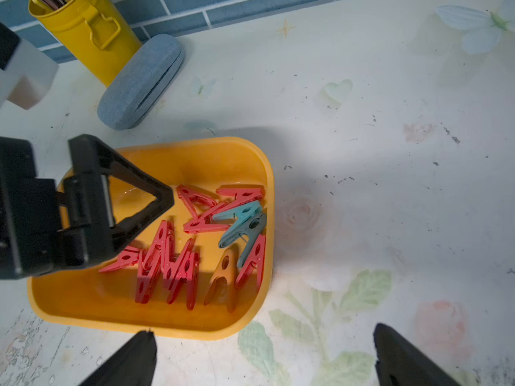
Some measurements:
Input: need to line up on the grey-blue case seen at (132, 93), how much each way
I need it in cm.
Output: 18.3 centimeters left / 7.9 centimeters up
Input: How far should I advance the hand so its fingertips are level with the shallow yellow-orange plastic storage box seen at (85, 298)? I need it in cm.
Output: 11.9 centimeters
Input: Given the gripper's current pointing direction, how far ahead of the fingertips is the orange clothespin seen at (224, 272)? I need it in cm.
Output: 12.0 centimeters
Input: Would a move to the left bring the gripper in line with the orange clothespin seen at (224, 272)? Reply YES or NO.
Output: YES
Input: Give me the depth of the grey-blue case seen at (132, 93). I need it in cm.
Output: 32.7 centimeters
Input: Robot, is the slanted red clothespin seen at (256, 256) under 20 centimeters from your finger tips? Reply YES or NO.
Output: YES
Input: Is the shallow yellow-orange plastic storage box seen at (85, 298) on the left or right of the gripper as seen in the photo?
Output: left
